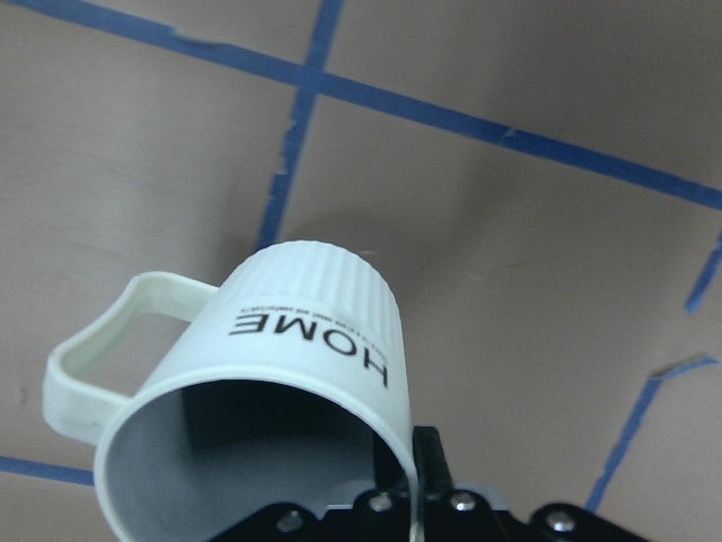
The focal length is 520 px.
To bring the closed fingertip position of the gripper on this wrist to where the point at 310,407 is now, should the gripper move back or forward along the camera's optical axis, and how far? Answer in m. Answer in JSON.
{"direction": "forward", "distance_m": 0.058}

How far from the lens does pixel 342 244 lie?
269mm

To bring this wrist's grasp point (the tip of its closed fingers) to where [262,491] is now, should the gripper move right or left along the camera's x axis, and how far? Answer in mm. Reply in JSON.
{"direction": "left", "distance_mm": 47}

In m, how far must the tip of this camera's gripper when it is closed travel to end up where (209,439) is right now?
0.071

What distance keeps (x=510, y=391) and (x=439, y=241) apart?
101mm

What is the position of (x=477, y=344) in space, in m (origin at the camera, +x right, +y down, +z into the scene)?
(0.064, 0.040, 0.293)

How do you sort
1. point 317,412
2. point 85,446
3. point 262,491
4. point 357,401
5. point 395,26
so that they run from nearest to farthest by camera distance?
1. point 357,401
2. point 262,491
3. point 317,412
4. point 395,26
5. point 85,446

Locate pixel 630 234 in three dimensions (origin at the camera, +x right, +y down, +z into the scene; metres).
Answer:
(0.143, -0.021, 0.281)

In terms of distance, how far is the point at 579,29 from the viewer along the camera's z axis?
24.8 cm

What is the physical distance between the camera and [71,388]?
13.5 cm

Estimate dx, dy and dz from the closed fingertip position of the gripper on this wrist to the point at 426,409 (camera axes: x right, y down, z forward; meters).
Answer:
(0.024, 0.021, 0.142)

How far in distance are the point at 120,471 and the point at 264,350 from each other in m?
0.055

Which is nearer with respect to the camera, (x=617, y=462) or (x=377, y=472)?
(x=377, y=472)

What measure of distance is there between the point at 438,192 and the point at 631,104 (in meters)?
0.105

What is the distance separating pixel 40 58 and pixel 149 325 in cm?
13.4

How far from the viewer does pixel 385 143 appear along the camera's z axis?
25.6 centimetres

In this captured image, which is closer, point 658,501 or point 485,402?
point 485,402

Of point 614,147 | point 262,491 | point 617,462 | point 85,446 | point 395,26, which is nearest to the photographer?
point 262,491

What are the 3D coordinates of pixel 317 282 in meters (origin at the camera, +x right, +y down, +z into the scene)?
(-0.014, 0.003, 0.160)

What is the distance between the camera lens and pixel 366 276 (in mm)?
184

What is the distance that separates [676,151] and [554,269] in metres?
0.085

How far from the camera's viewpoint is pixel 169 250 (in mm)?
262

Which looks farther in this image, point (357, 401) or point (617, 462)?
point (617, 462)

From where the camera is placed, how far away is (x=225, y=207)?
258 millimetres

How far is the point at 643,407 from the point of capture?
315 millimetres

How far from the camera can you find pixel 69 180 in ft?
0.814

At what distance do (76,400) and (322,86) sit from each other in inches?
6.79
